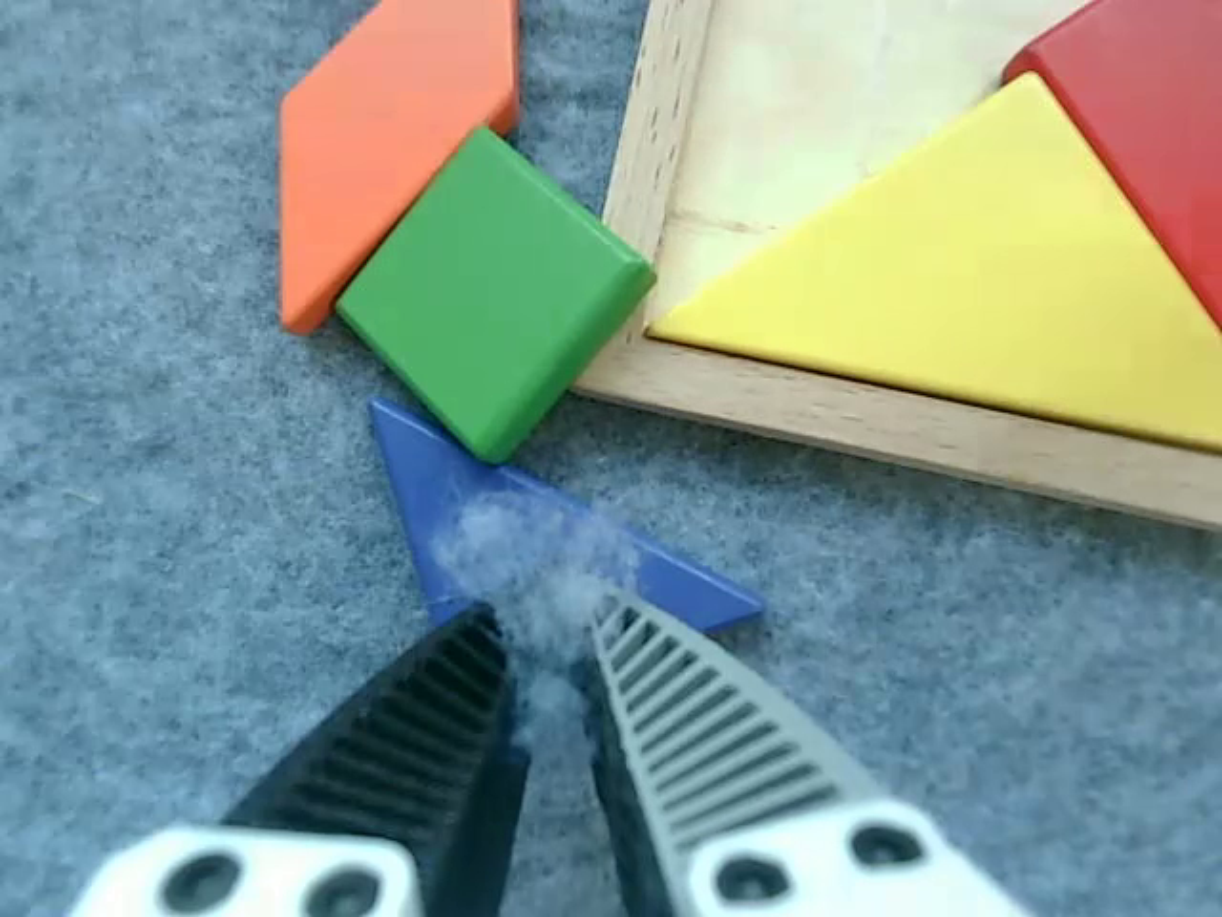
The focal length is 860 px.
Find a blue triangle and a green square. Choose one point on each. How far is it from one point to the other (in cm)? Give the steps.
Blue triangle: at (434, 472), depth ≈ 12.4 cm
Green square: at (499, 287), depth ≈ 11.9 cm
Gap across the image ≈ 2.8 cm
Depth gap = 12.4 - 11.9 = 0.5 cm
Total distance = sqrt(gap across the image^2 + depth gap^2) = sqrt(2.8^2 + 0.5^2) = 2.8 cm
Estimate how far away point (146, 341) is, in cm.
13.4
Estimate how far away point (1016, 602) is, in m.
0.128
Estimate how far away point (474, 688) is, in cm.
10.3
